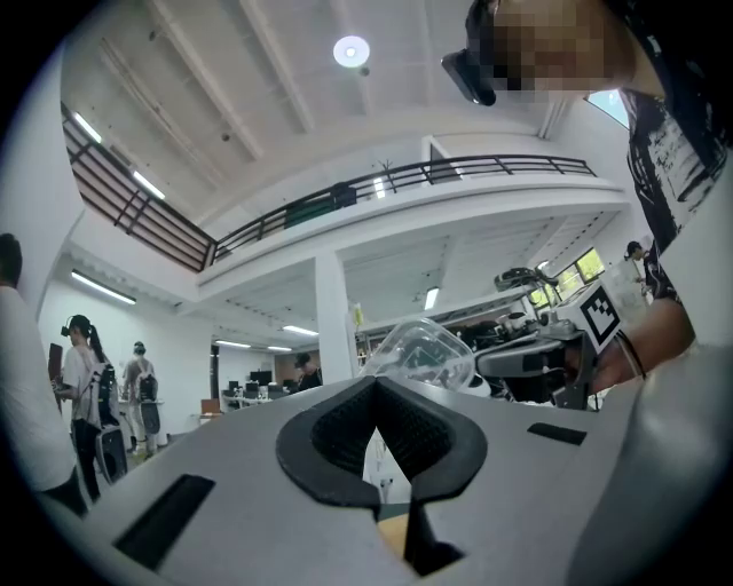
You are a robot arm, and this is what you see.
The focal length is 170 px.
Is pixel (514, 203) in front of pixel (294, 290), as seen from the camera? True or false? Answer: true
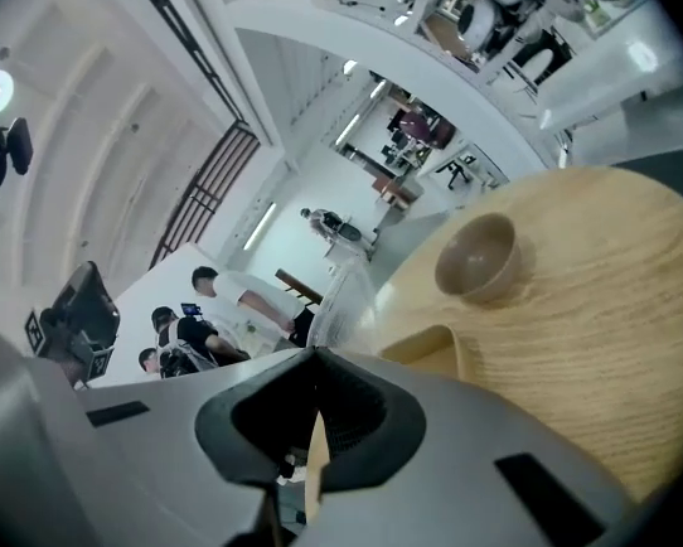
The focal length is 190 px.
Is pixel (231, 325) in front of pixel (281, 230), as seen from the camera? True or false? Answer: true
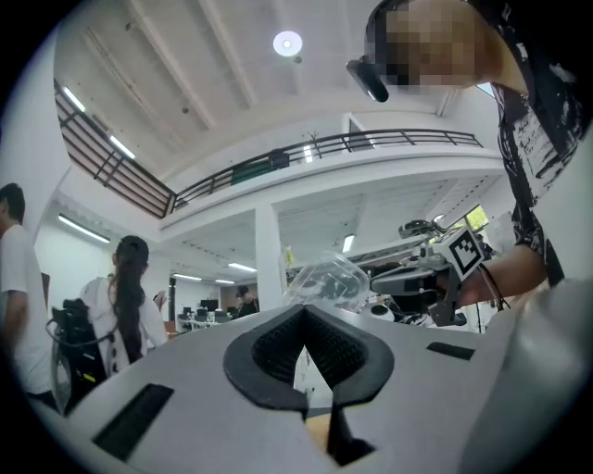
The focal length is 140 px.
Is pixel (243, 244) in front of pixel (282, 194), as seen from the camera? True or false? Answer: false
